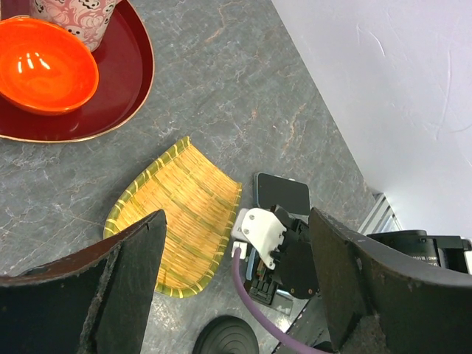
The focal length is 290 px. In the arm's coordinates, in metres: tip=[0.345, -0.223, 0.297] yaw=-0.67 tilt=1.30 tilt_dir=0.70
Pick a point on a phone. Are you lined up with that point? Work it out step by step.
Phone: at (273, 189)
Spot straight below the gripper: (112, 256)
Error right in the picture ≈ 0.275 m
Error up in the picture ≈ 0.138 m
Picture right, in the arm's axes = (cos(yaw), sin(yaw)) = (cos(-0.67), sin(-0.67)) = (0.784, -0.621)
Picture up, in the arm's axes = (-sin(yaw), cos(yaw)) = (0.621, 0.784)
Move = error right × picture right + error up × picture up = 0.275 × (0.784, -0.621) + 0.138 × (0.621, 0.784) = (0.301, -0.063) m
New position = tip + move = (0.345, -0.223) + (0.301, -0.063) = (0.646, -0.286) m
Distance to move = √(0.301² + (-0.063)²) = 0.308 m
Lined up (within 0.02 m)? 0.308 ≥ 0.02, so no
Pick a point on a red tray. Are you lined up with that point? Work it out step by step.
Red tray: at (123, 55)
Spot straight below the gripper: (112, 256)
Error right in the picture ≈ -0.030 m, ignoring height (the point only appears right of the landing spot because of the viewpoint)
Error up in the picture ≈ 0.297 m
Picture right, in the arm's axes = (cos(yaw), sin(yaw)) = (cos(-0.67), sin(-0.67)) = (0.784, -0.621)
Picture up, in the arm's axes = (-sin(yaw), cos(yaw)) = (0.621, 0.784)
Move = error right × picture right + error up × picture up = -0.030 × (0.784, -0.621) + 0.297 × (0.621, 0.784) = (0.161, 0.251) m
New position = tip + move = (0.345, -0.223) + (0.161, 0.251) = (0.506, 0.028) m
Distance to move = √(0.161² + 0.251²) = 0.298 m
Lined up (within 0.02 m)? 0.298 ≥ 0.02, so no
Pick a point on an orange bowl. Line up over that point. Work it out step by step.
Orange bowl: at (48, 68)
Spot straight below the gripper: (112, 256)
Error right in the picture ≈ -0.113 m
Error up in the picture ≈ 0.210 m
Picture right, in the arm's axes = (cos(yaw), sin(yaw)) = (cos(-0.67), sin(-0.67)) = (0.784, -0.621)
Picture up, in the arm's axes = (-sin(yaw), cos(yaw)) = (0.621, 0.784)
Move = error right × picture right + error up × picture up = -0.113 × (0.784, -0.621) + 0.210 × (0.621, 0.784) = (0.042, 0.235) m
New position = tip + move = (0.345, -0.223) + (0.042, 0.235) = (0.387, 0.012) m
Distance to move = √(0.042² + 0.235²) = 0.239 m
Already lined up (within 0.02 m)? 0.239 ≥ 0.02, so no
